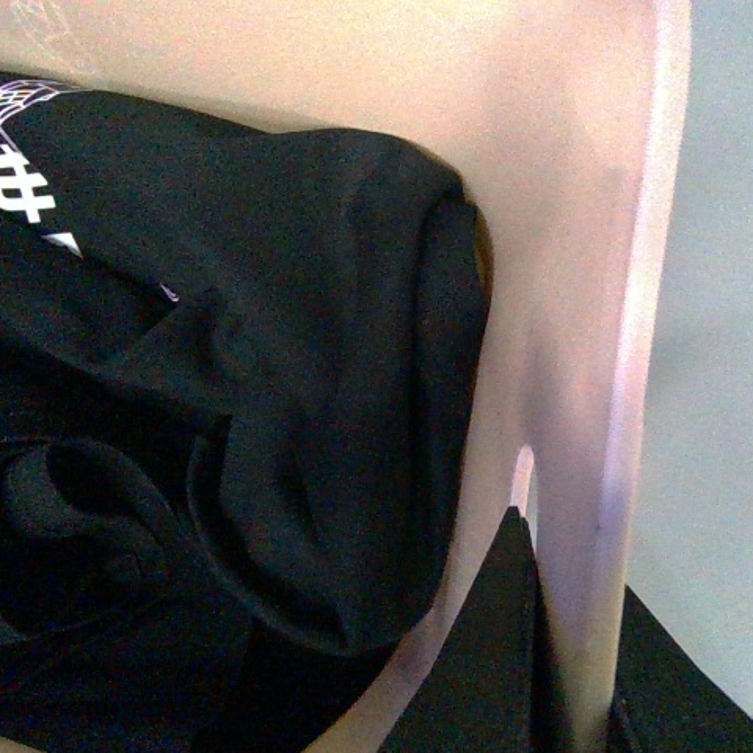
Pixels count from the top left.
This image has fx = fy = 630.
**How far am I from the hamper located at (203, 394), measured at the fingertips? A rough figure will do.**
6 in

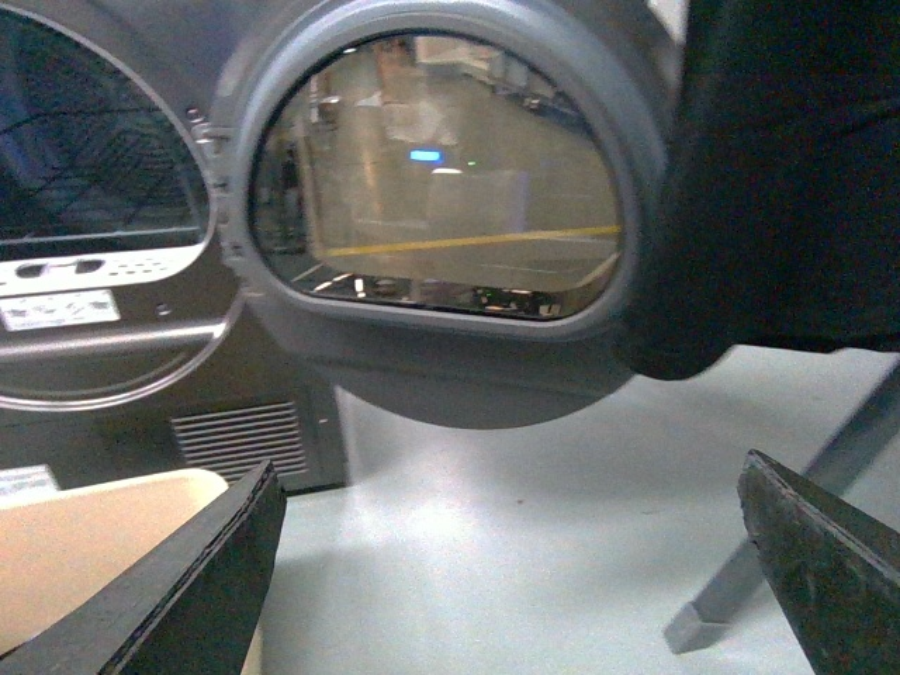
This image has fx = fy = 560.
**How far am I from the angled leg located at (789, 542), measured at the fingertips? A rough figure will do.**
2 in

